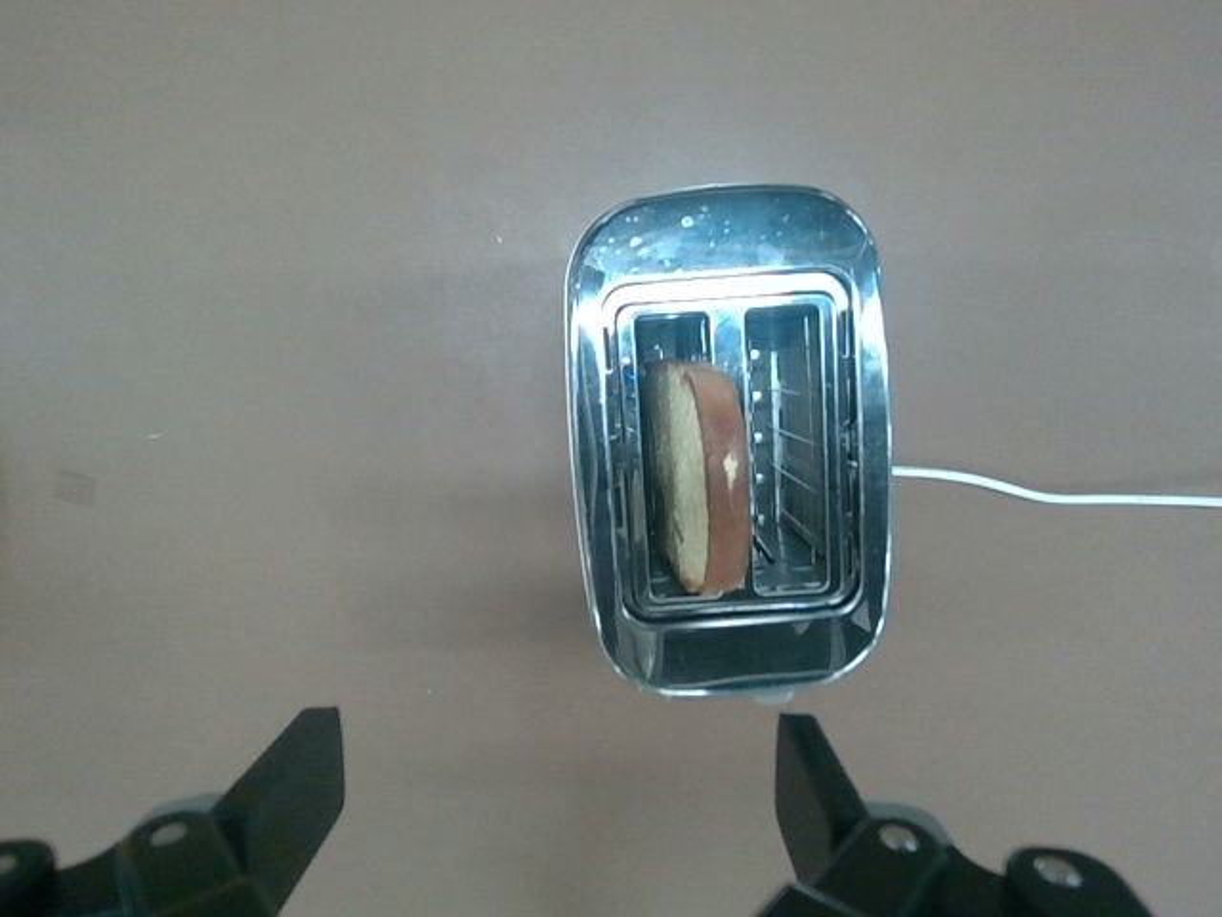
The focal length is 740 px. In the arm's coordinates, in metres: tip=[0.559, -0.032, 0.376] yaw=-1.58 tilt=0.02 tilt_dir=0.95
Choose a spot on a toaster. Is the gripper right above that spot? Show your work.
Toaster: pixel (728, 241)
Where the gripper would land: (597, 541)
Offset right in the picture ≈ 0.063 m
Offset up in the picture ≈ 0.141 m
Picture right, in the arm's axes = (cos(yaw), sin(yaw)) = (cos(-1.58), sin(-1.58)) = (-0.009, -1.000)
Picture up, in the arm's axes = (-sin(yaw), cos(yaw)) = (1.000, -0.009)
Move = offset right × picture right + offset up × picture up = 0.063 × (-0.009, -1.000) + 0.141 × (1.000, -0.009) = (0.140, -0.064) m
Target = tip + move = (0.559, -0.032) + (0.140, -0.064) = (0.699, -0.096) m
Distance to move = √(0.140² + (-0.064)²) = 0.154 m
Lined up (within 0.02 m)? 0.154 ≥ 0.02, so no
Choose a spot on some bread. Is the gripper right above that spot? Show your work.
Bread: pixel (692, 476)
Where the gripper would land: (597, 541)
Offset right in the picture ≈ 0.044 m
Offset up in the picture ≈ 0.035 m
Picture right, in the arm's axes = (cos(yaw), sin(yaw)) = (cos(-1.58), sin(-1.58)) = (-0.009, -1.000)
Picture up, in the arm's axes = (-sin(yaw), cos(yaw)) = (1.000, -0.009)
Move = offset right × picture right + offset up × picture up = 0.044 × (-0.009, -1.000) + 0.035 × (1.000, -0.009) = (0.035, -0.044) m
Target = tip + move = (0.559, -0.032) + (0.035, -0.044) = (0.594, -0.076) m
Distance to move = √(0.035² + (-0.044)²) = 0.056 m
Lined up (within 0.02 m)? 0.056 ≥ 0.02, so no
